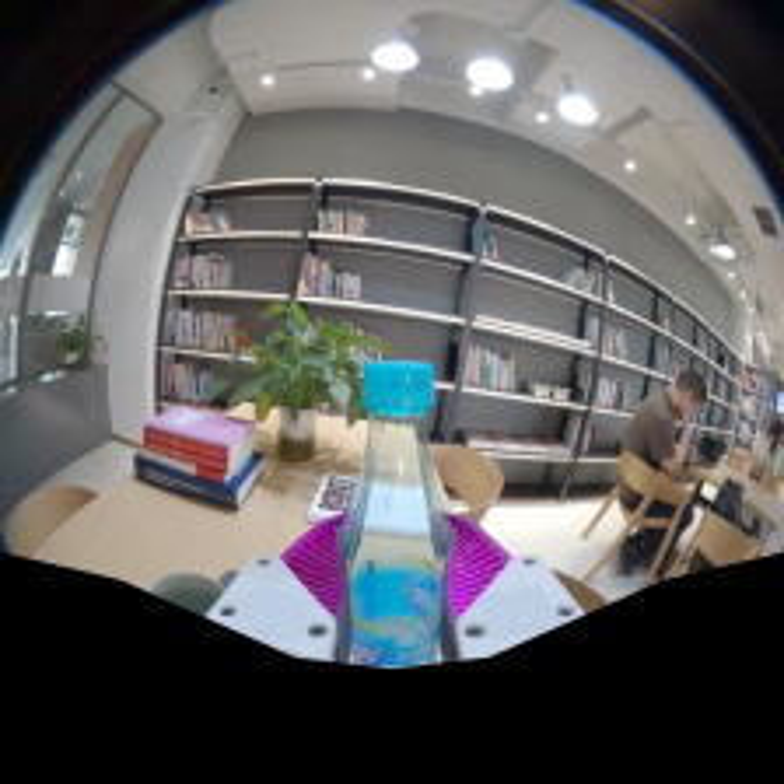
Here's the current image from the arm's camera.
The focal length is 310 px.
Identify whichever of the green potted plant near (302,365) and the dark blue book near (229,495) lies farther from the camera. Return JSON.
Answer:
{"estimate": "green potted plant"}
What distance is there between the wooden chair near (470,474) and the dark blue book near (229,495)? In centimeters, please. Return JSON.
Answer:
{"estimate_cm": 75.9}
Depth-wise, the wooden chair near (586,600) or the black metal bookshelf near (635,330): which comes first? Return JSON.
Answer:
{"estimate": "wooden chair"}
